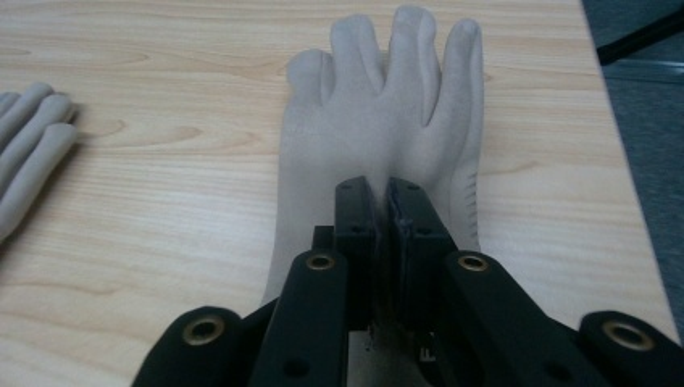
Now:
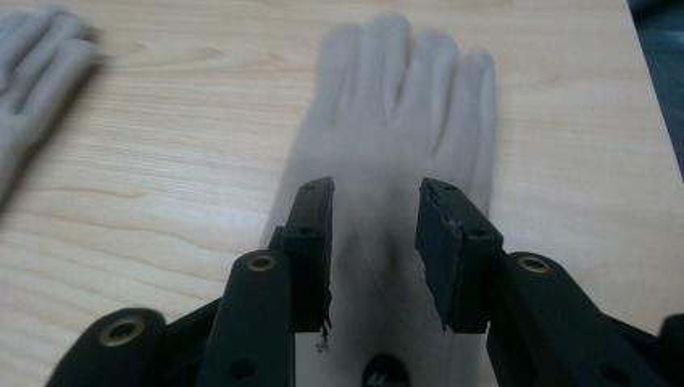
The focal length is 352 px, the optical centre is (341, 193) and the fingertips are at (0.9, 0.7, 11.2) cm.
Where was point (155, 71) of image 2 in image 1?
[136, 152]
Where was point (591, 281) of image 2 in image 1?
out of view
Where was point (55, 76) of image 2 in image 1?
[35, 165]
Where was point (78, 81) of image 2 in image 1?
[58, 165]
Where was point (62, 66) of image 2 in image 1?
[43, 154]
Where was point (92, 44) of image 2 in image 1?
[76, 127]
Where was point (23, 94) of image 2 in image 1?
[2, 187]
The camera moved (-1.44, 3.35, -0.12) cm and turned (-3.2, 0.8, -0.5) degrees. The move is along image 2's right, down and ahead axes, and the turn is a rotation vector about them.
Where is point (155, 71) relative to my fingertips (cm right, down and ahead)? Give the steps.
Same point in image 1: (136, 152)
Lens distortion: small
Without the rotation = (136, 152) rotated by (3.2, -0.8, 0.5) degrees = (128, 130)
Parallax in y = 130 - 71 = 59 px
Pixels from centre = 130 - 193 = -63 px
Depth = (focal length * move down - pixels from centre * move ahead) / parallax = (352 * 3.35 - (-63) * (-0.12)) / 59 = (1179.2 - 7.56) / 59 = 1171.64 / 59 = 19.9 cm
Right of the camera = (x - centre x) * depth / focal length = (155 - 341) * 19.9 / 352 = -10.5 cm
Down from the camera = (y - centre y) * depth / focal length = (71 - 193) * 19.9 / 352 = -6.9 cm
From the fingertips = (right, down, depth) - fingertips = (-10.5, -6.9, 19.9) - (0.9, 0.7, 11.2) = (-11.4, -7.6, 8.7) cm
If I closed now, would that point be between the fingertips? no
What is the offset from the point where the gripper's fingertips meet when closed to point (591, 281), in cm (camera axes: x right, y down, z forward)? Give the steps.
Same point in image 1: out of view, so can't triangulate
Estimated depth ~ 12.7 cm
Right of the camera = (x - centre x) * depth / focal length = (591 - 341) * 12.7 / 352 = 9.0 cm
Down from the camera = (y - centre y) * depth / focal length = (281 - 193) * 12.7 / 352 = 3.2 cm
From the fingertips = (right, down, depth) - fingertips = (9.0, 3.2, 12.7) - (0.9, 0.7, 11.2) = (8.1, 2.5, 1.5) cm
If I closed now, would that point be between the fingertips? no
